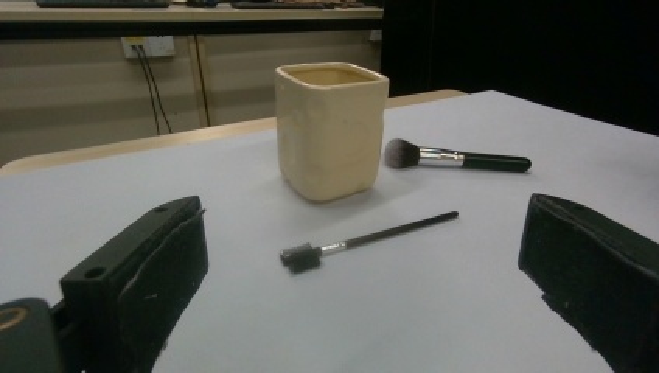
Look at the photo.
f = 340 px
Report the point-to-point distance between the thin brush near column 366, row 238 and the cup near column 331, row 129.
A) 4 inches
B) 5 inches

A

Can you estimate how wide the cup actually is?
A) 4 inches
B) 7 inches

A

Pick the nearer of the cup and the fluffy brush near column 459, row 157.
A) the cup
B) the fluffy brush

A

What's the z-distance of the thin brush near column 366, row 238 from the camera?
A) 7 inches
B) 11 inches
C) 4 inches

B

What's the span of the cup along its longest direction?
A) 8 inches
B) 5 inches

B

